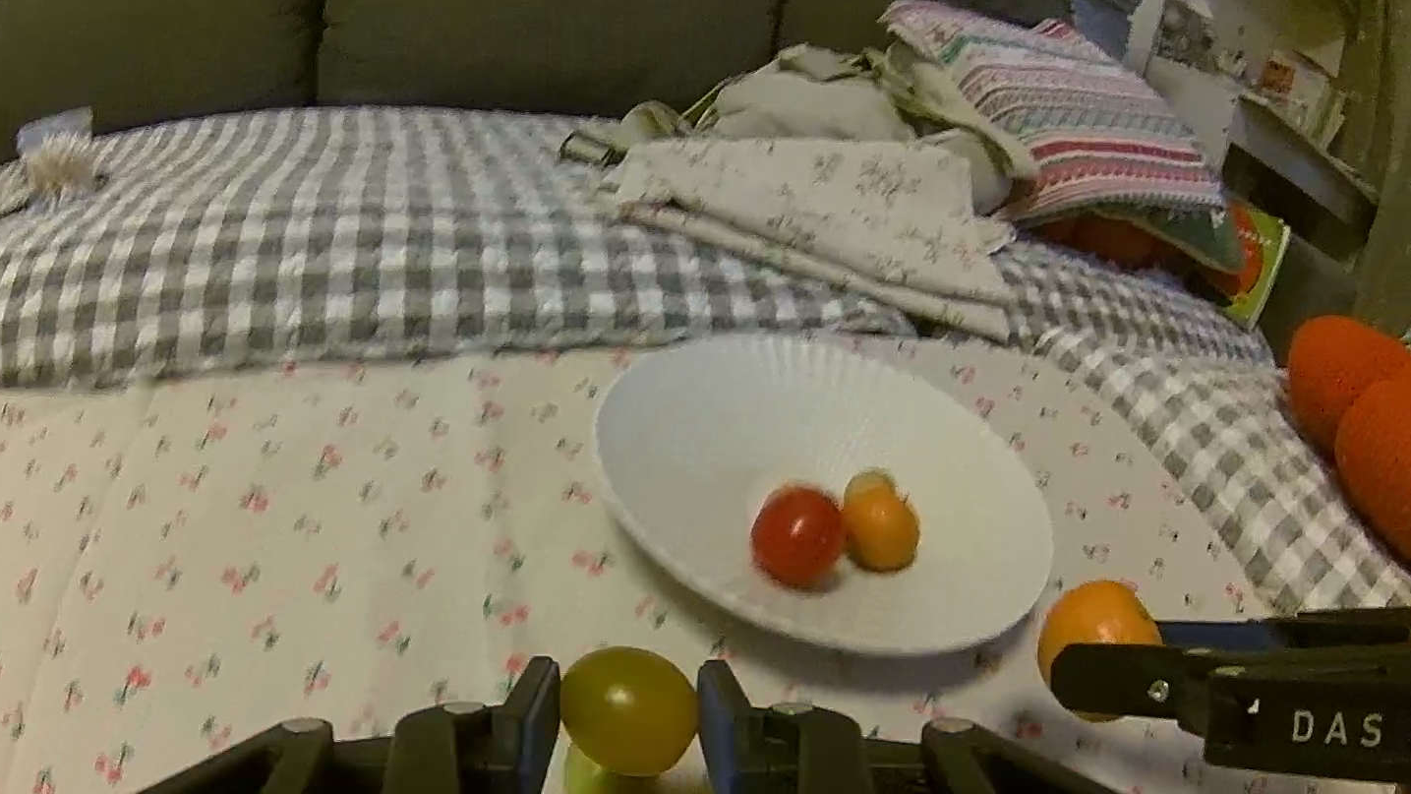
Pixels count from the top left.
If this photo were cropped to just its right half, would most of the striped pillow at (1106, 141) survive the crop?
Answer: yes
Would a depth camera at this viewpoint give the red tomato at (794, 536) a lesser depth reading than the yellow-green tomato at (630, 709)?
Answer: no
